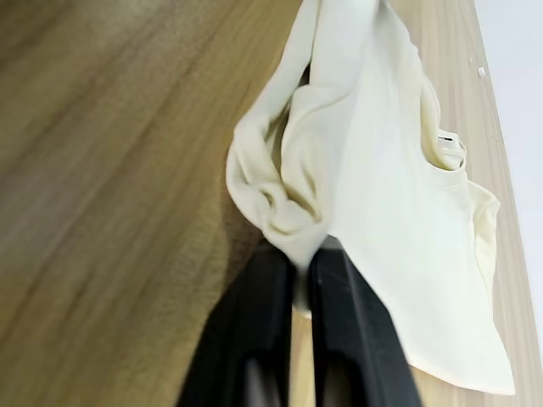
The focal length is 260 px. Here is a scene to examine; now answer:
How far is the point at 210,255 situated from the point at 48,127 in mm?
63

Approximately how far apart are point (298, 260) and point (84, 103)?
0.084 metres

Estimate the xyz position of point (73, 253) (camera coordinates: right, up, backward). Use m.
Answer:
(-0.061, -0.011, -0.078)

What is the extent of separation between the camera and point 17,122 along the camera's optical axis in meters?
0.074

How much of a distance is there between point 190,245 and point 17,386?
56 millimetres

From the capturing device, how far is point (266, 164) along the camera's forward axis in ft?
0.302

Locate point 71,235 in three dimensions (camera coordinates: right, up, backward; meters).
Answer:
(-0.062, -0.005, -0.078)

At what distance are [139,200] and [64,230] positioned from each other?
22mm

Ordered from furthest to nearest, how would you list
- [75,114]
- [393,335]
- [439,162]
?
[439,162] → [75,114] → [393,335]

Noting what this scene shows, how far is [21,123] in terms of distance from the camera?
7.4 centimetres

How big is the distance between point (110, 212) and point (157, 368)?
52 mm

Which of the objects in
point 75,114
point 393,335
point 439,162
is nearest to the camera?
point 393,335

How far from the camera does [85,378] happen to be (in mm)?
74

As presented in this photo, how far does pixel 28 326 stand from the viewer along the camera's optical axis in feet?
0.226

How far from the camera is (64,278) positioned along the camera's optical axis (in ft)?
0.248

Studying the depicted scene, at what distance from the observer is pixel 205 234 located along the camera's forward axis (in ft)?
0.291

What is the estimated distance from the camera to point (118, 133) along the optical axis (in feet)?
0.278

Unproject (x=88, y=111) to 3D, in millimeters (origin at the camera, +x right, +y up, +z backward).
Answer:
(-61, 34, -83)

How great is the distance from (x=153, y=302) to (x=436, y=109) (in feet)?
0.904

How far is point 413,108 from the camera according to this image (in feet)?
0.718

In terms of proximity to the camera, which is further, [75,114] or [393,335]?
[75,114]

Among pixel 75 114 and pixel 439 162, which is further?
pixel 439 162
